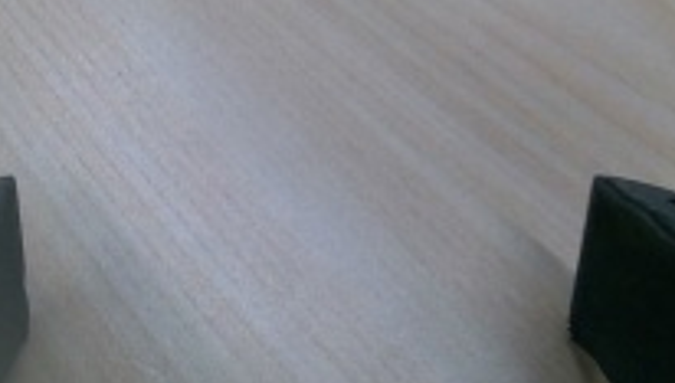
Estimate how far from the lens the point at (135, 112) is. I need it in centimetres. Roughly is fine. 12 cm
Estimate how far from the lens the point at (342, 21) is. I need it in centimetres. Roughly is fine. 13 cm
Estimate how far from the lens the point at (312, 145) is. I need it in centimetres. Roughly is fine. 12 cm
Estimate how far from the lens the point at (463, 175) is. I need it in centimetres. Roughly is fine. 12 cm
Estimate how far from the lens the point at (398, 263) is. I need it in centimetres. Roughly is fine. 11 cm
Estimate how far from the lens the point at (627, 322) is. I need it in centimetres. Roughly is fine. 9 cm
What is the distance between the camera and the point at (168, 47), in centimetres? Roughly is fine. 12 cm
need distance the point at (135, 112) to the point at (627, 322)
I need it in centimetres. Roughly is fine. 8 cm
